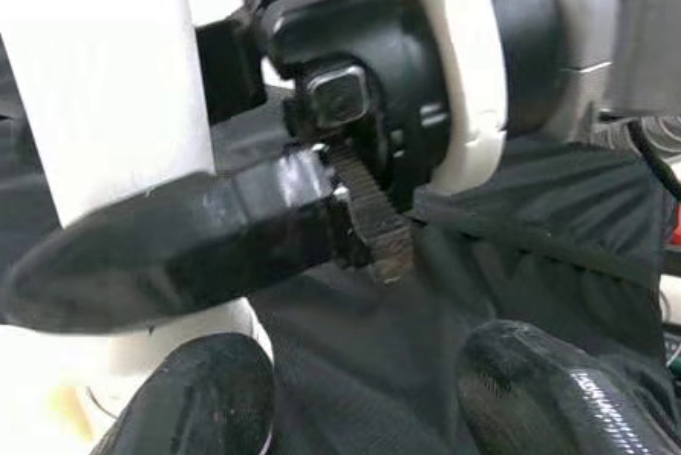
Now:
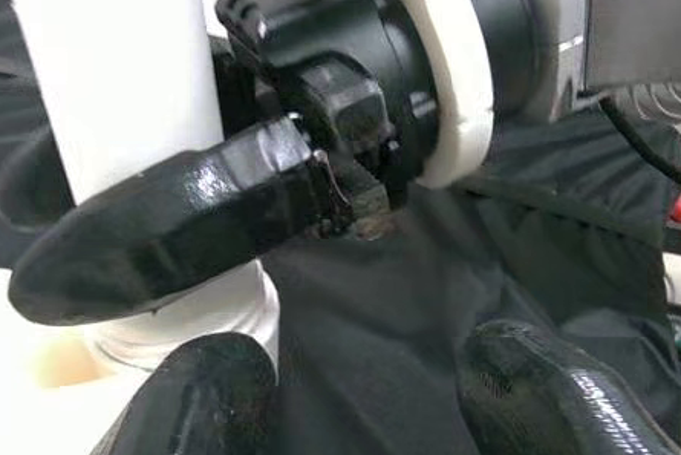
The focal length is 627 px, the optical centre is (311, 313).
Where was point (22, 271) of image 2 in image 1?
moved
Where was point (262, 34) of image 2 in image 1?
moved
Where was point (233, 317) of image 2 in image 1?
hidden
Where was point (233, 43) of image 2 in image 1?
moved
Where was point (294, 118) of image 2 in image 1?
moved
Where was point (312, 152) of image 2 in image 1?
moved
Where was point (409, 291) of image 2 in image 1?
[404, 343]
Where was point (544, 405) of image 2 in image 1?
on the gripper
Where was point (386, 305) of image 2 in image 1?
[382, 358]
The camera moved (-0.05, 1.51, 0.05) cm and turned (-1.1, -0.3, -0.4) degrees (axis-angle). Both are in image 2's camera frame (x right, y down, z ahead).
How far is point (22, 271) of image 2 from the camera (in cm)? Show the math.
Match in image 1: it moved, so can't triangulate
Depth by eye ≈ 12.5 cm
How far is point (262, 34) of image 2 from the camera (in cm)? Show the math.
Match in image 1: it moved, so can't triangulate
Depth by eye ≈ 12.0 cm
